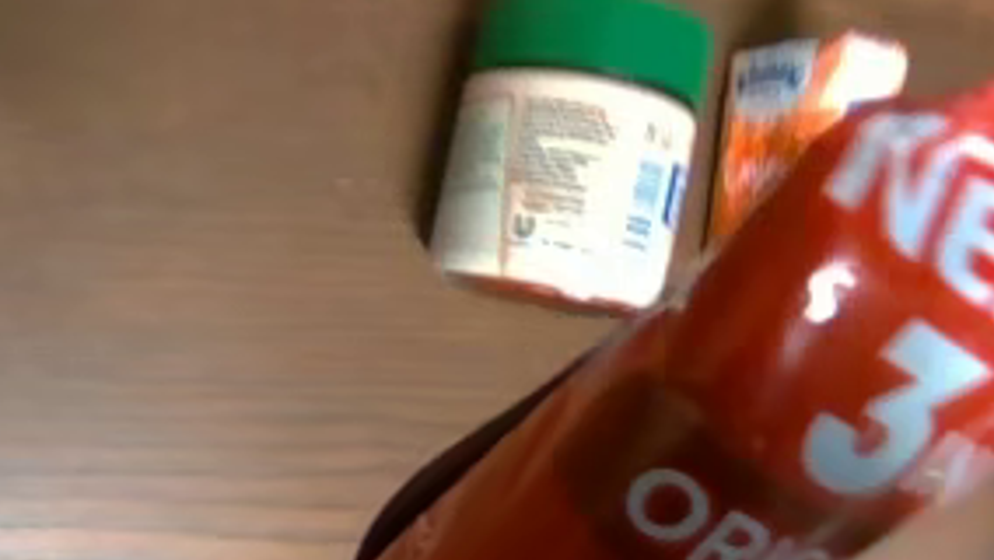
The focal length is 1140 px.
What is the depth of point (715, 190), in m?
0.382
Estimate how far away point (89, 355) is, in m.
0.321
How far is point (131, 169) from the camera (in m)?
0.321
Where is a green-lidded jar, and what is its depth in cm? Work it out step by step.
Location: (582, 92)
Opposite edges: (459, 116), (689, 164)
Apparent size = sqrt((689 - 459)^2 + (164 - 116)^2) = 235 px
Real size: about 6.3 cm
Depth = focal length * real size / apparent size = 1140 * 6.3 / 235 = 30.6 cm
